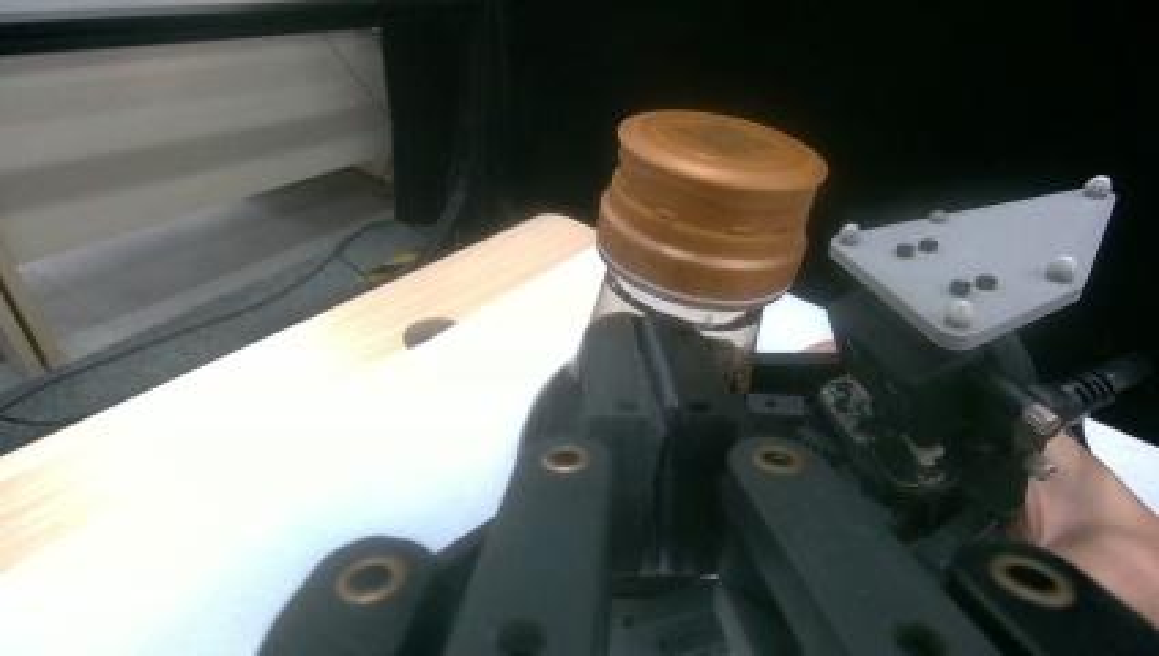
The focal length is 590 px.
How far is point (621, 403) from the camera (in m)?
0.081
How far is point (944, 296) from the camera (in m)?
0.140
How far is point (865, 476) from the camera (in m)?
0.171
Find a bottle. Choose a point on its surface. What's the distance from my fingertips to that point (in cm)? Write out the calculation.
Where the fingertips would meet: pixel (633, 362), depth ~ 11.2 cm
Bottle: pixel (706, 198), depth ~ 10.2 cm
Forward = object depth - fingertip depth = 10.2 - 11.2 = -1.0 cm
Right of the fingertips ~ 1.2 cm
Down from the fingertips ~ -2.9 cm
Straight-line distance = sqrt(forward**2 + right**2 + down**2) = sqrt((-1.0)**2 + 1.2**2 + (-2.9)**2) = 3.3 cm
